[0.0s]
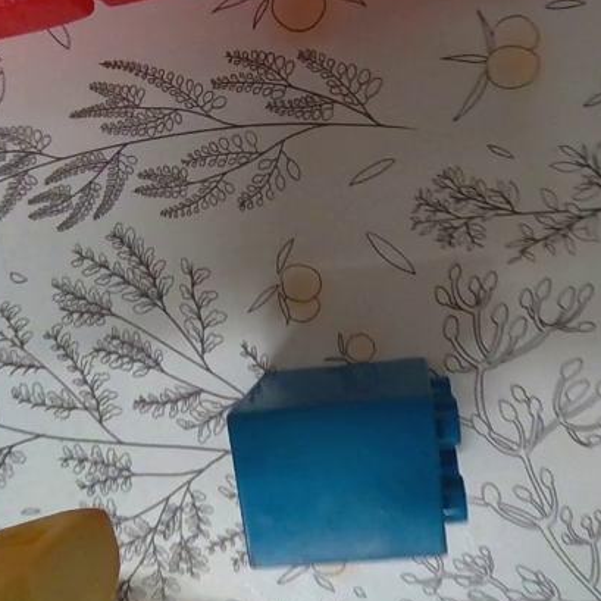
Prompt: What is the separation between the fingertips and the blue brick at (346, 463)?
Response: Around 1.5 cm to the blue brick at (346, 463).

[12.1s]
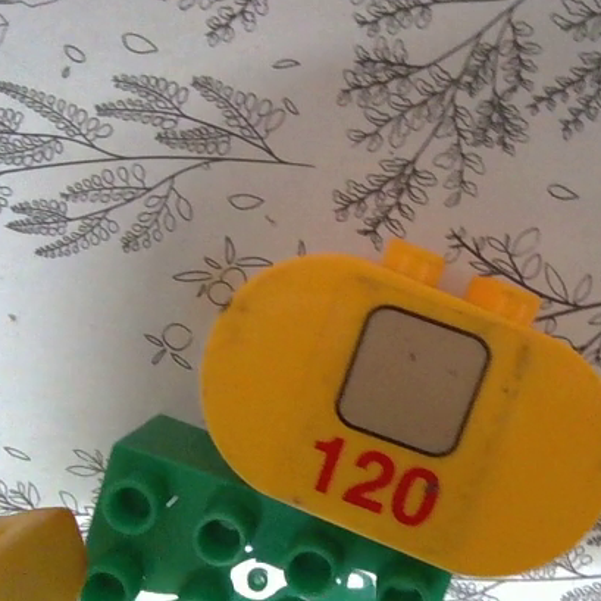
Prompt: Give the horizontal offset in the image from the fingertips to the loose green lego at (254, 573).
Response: I'd say 2.0 cm left.

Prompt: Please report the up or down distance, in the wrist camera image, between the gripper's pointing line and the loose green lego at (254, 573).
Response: Shift 1.3 cm down to line up.

